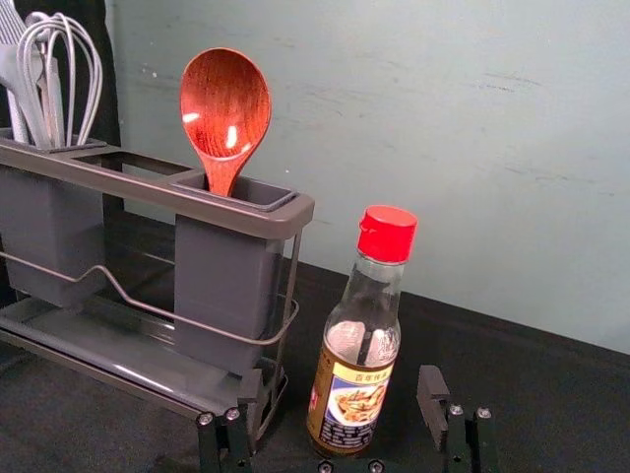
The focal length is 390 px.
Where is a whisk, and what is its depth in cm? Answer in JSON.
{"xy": [70, 59], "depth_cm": 24.8}
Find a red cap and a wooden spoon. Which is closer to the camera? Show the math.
Red cap: pixel (387, 234), depth ~ 19.7 cm
Wooden spoon: pixel (225, 110), depth ~ 24.9 cm
Comparison: 19.7 < 24.9
Closer: red cap
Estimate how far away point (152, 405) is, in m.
0.270
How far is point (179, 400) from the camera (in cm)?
26.9
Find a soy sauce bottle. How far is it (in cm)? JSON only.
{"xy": [351, 385], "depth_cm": 22.4}
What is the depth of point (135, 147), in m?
0.889
